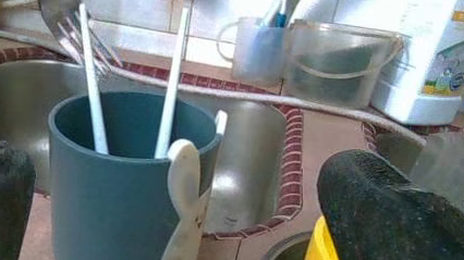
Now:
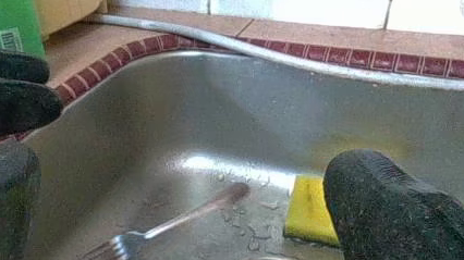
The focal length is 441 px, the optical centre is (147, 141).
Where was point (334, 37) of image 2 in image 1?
[150, 60]
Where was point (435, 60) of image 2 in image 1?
[202, 78]
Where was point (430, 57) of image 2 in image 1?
[201, 76]
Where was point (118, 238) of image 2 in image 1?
out of view
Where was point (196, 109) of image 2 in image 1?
[53, 103]
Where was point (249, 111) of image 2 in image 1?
hidden
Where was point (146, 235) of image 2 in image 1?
hidden
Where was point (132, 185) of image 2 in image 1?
out of view
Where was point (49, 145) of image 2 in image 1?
out of view
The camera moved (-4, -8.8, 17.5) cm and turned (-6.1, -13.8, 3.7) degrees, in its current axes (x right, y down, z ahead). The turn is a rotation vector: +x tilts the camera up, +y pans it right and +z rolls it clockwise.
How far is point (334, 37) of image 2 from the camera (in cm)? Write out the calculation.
Same point in image 1: (150, 60)
Lens distortion: small
Corrected for the turn = (150, 60) rotated by (6.1, 13.8, -3.7) degrees = (253, 3)
Shift in x = 253 − 334 = -81 px
Pixels from centre = 253 − 147 = 106 px
Depth = (focal length × move right − pixels from centre × move ahead) / shift = (441 × (-4) − 106 × 17.5) / (-81) = (-1764 − 1855) / (-81) = -3619 / (-81) = 44.7 cm
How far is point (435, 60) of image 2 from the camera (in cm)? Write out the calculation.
Same point in image 1: (202, 78)
Lens distortion: small
Corrected for the turn = (202, 78) rotated by (6.1, 13.8, -3.7) degrees = (312, 16)
Shift in x = 312 − 435 = -123 px
Pixels from centre = 312 − 147 = 165 px
Depth = (focal length × move right − pixels from centre × move ahead) / shift = (441 × (-4) − 165 × 17.5) / (-123) = (-1764 − 2887.5) / (-123) = -4651.5 / (-123) = 37.8 cm
